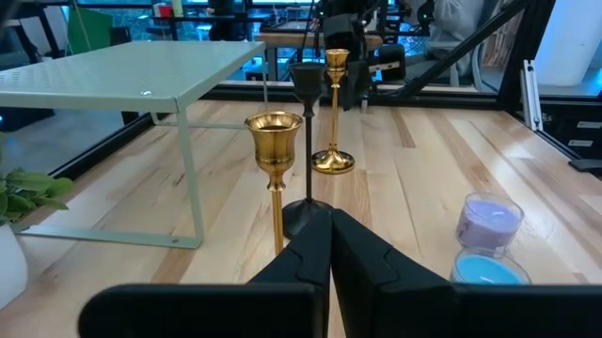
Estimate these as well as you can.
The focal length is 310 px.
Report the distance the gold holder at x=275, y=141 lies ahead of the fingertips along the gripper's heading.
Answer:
70 millimetres
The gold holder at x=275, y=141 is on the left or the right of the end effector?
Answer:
Left
